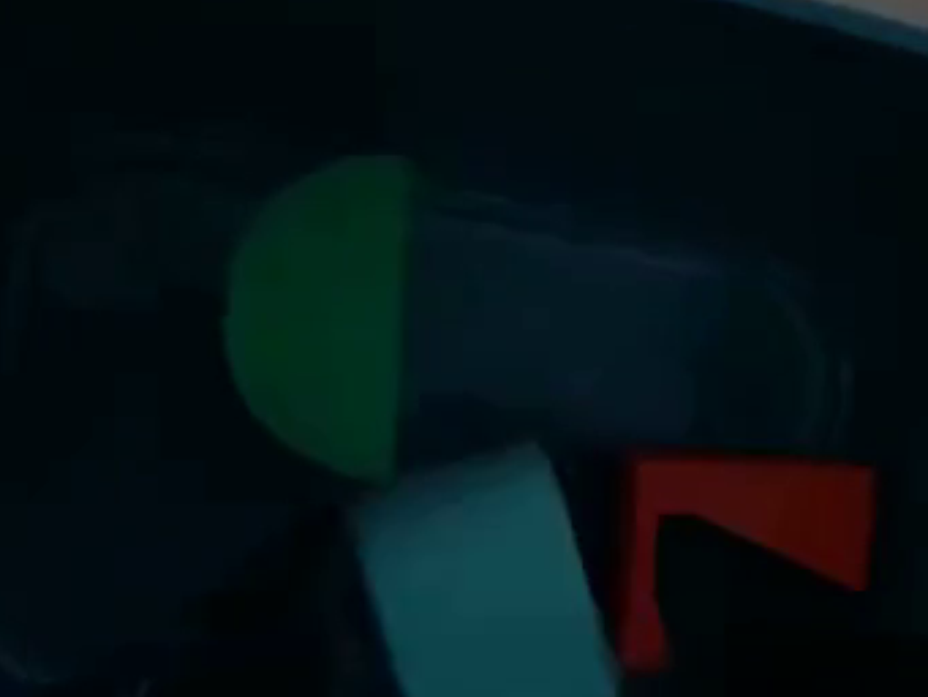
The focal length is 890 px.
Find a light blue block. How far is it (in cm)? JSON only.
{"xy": [469, 562], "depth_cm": 11.5}
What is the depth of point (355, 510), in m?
0.110
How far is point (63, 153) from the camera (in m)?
0.122
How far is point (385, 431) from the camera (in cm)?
10.8
